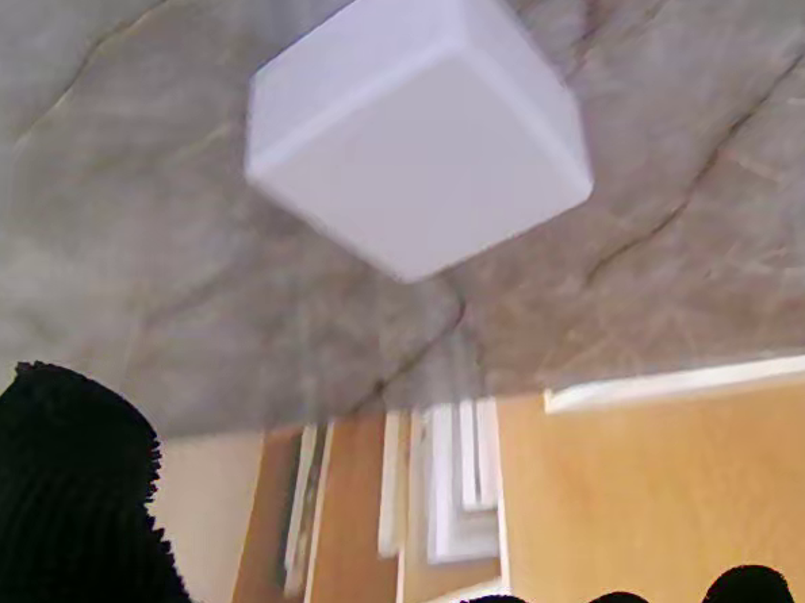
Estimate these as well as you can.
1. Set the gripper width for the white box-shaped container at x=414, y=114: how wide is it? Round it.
approx. 7 centimetres
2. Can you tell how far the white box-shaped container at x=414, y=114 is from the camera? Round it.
approx. 15 centimetres
